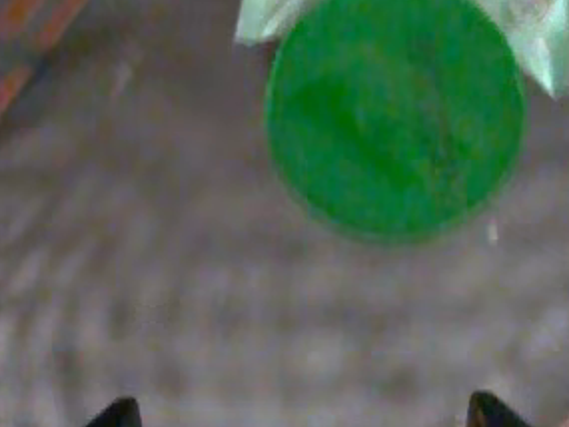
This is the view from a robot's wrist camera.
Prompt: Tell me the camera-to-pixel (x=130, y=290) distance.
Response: 0.250 metres

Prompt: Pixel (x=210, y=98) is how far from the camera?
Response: 0.236 metres

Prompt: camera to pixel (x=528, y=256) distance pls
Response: 0.239 metres

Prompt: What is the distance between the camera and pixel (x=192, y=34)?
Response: 0.233 metres

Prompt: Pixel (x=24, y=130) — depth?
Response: 0.242 metres

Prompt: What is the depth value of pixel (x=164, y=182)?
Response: 0.243 metres

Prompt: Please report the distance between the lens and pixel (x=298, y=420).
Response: 0.255 metres

